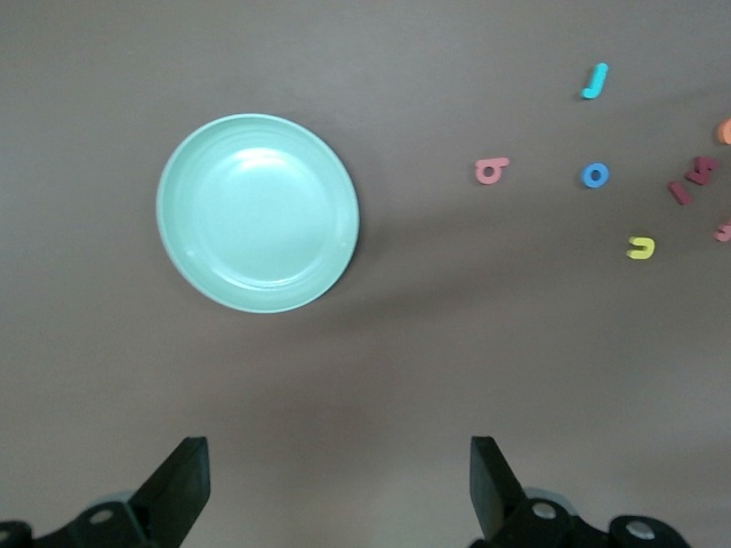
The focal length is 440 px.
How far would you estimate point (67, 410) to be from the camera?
1.716ft

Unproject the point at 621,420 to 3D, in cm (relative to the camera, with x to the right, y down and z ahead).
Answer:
(30.8, 17.3, 53.5)

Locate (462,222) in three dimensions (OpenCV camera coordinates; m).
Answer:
(0.098, -0.060, 0.467)

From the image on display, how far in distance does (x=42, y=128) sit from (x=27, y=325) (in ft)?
0.717

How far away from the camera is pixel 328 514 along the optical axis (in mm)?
569

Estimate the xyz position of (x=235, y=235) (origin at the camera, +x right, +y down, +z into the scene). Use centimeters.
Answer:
(-13.9, -4.5, 46.2)

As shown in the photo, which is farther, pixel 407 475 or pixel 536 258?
pixel 407 475

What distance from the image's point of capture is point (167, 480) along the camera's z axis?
4.74 inches

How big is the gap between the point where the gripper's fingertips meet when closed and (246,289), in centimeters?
33.3

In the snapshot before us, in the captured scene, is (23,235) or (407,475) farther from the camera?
(407,475)

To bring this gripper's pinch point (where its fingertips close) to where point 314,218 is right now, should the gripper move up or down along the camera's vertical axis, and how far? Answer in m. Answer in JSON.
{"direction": "up", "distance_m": 0.125}

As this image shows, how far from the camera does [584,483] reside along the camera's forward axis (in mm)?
560

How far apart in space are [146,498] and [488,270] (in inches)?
16.46

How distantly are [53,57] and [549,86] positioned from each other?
0.478 metres

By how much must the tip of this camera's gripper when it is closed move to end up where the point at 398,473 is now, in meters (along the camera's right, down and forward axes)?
(0.047, 0.181, 0.388)

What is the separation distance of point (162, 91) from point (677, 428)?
69.5cm

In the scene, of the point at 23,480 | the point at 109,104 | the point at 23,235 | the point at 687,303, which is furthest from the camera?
the point at 23,480

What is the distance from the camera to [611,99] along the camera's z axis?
0.434 m

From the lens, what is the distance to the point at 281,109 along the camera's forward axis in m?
0.433

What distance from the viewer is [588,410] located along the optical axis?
53.1cm

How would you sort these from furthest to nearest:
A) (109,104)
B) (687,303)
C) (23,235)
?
(687,303)
(23,235)
(109,104)

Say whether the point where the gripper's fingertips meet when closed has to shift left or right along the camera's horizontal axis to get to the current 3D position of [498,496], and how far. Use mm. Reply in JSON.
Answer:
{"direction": "right", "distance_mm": 44}

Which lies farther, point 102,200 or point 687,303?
point 687,303

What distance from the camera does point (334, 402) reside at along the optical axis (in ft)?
1.718

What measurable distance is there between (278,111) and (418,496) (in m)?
0.485

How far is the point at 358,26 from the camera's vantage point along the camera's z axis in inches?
16.28

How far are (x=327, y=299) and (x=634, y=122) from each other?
36.4 centimetres
